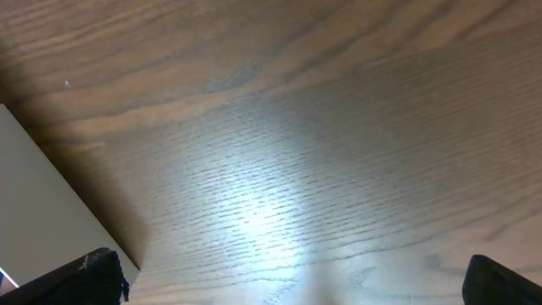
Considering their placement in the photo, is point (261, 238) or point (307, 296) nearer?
point (261, 238)

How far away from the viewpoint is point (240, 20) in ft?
0.839

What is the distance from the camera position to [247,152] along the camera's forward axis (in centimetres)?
29.5

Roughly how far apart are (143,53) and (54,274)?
224mm

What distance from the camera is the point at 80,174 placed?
31.6 cm

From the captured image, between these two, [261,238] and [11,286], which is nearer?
[261,238]

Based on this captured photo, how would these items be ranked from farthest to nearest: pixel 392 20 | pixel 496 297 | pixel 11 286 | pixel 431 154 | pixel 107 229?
pixel 11 286, pixel 107 229, pixel 431 154, pixel 392 20, pixel 496 297

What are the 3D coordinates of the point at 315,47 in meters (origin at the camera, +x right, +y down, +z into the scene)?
(0.033, -0.076, 0.258)

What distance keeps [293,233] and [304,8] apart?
18.9 cm

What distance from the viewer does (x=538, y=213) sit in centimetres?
29.3

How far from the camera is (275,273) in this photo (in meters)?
0.340

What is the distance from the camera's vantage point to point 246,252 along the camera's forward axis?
33.4 centimetres

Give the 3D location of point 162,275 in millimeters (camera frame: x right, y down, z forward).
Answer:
(-105, 120, 352)

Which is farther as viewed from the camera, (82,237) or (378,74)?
(82,237)

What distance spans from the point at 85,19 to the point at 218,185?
6.34 inches

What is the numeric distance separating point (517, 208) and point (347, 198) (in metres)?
0.145

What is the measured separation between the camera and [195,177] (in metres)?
0.308

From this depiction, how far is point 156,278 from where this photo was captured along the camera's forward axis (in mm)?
354

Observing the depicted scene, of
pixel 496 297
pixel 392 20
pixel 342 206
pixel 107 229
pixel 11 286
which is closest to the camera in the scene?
pixel 496 297

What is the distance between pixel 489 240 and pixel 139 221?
31.5cm

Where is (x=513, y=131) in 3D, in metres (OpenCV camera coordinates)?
(0.190, -0.016, 0.269)

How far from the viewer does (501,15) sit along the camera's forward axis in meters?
0.238

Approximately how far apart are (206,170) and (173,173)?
29 millimetres
